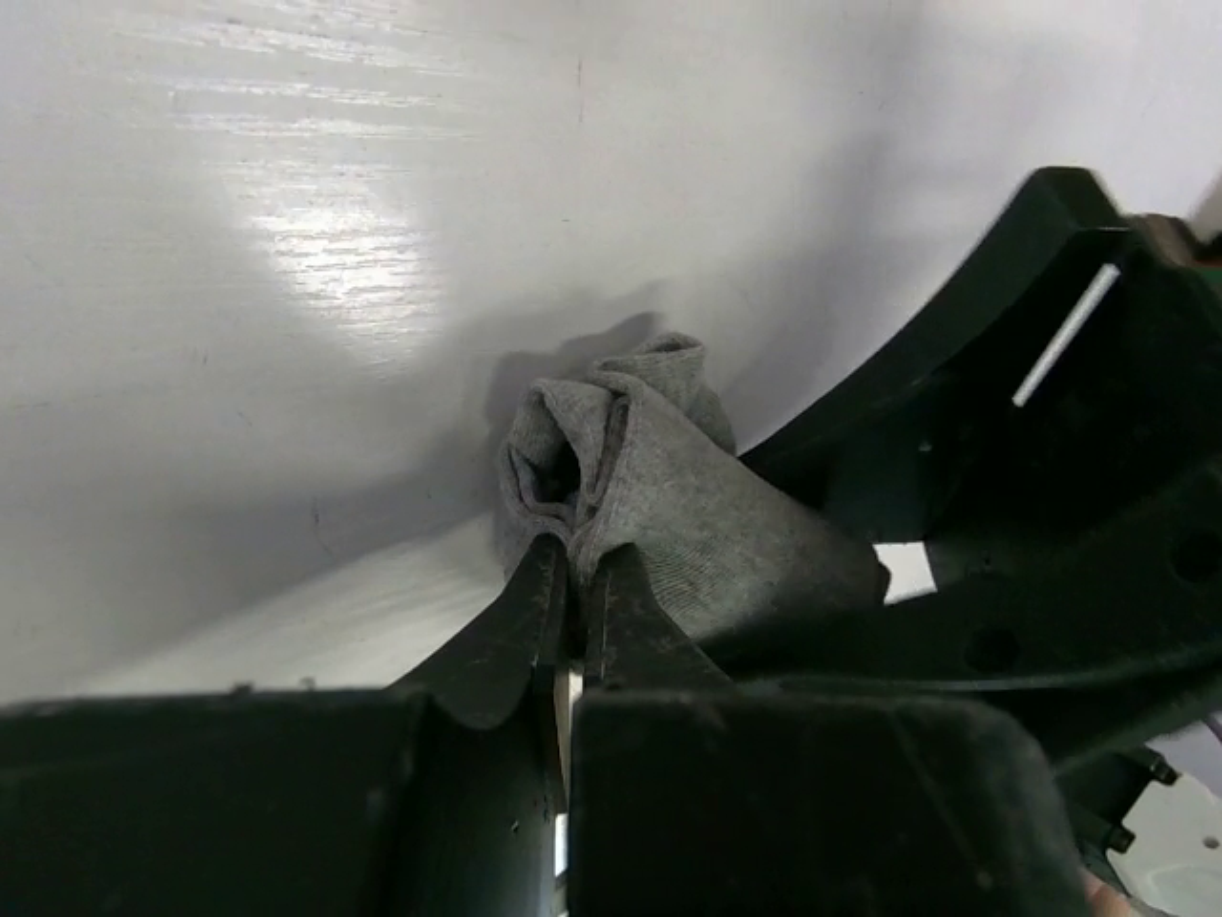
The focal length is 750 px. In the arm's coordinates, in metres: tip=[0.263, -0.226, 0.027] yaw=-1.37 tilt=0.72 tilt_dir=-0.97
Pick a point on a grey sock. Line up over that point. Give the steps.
Grey sock: at (667, 495)
Where the gripper would land: (522, 495)
Gap right in the picture ≈ 0.009 m
Gap up in the picture ≈ 0.016 m
Picture right, in the arm's axes = (cos(yaw), sin(yaw)) = (cos(-1.37), sin(-1.37)) = (0.199, -0.980)
Picture up, in the arm's axes = (-sin(yaw), cos(yaw)) = (0.980, 0.199)
Move = gap right · picture right + gap up · picture up = 0.009 · (0.199, -0.980) + 0.016 · (0.980, 0.199) = (0.017, -0.006) m
New position = tip + move = (0.263, -0.226) + (0.017, -0.006) = (0.280, -0.232) m
Length of the move = √(0.017² + (-0.006)²) = 0.018 m
Lined up to begin with (within 0.02 m)? 0.018 < 0.02, so yes
